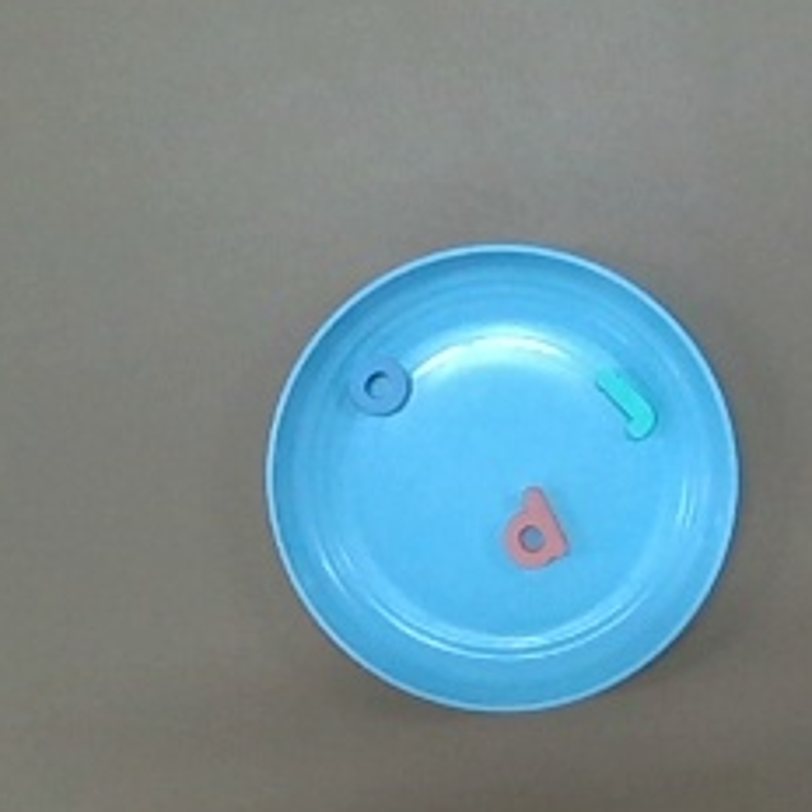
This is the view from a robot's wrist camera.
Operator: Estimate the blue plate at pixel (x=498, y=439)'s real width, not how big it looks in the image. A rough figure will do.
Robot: 197 mm
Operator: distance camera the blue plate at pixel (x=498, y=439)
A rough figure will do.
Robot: 586 mm
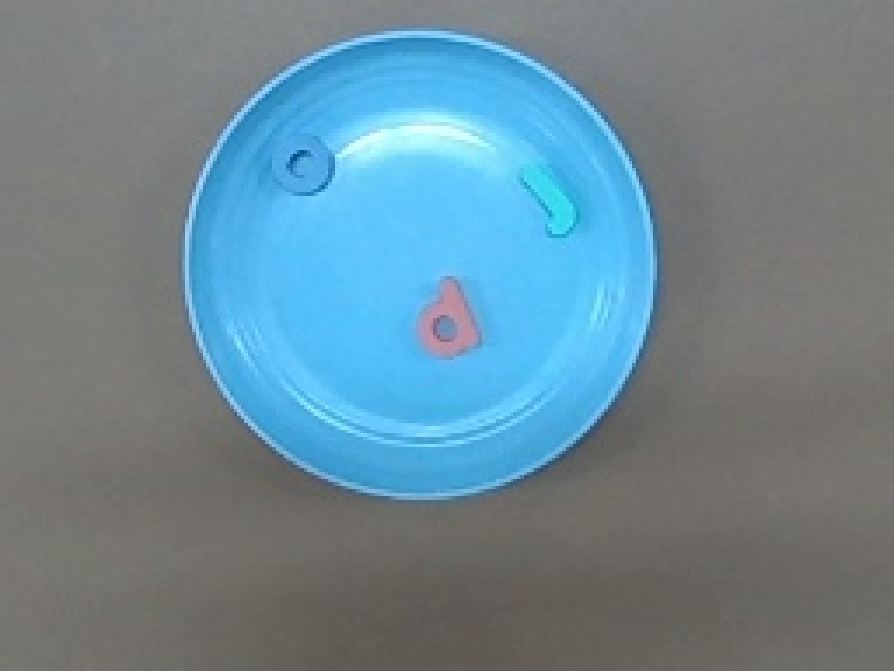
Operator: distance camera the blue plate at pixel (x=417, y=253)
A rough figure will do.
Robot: 585 mm
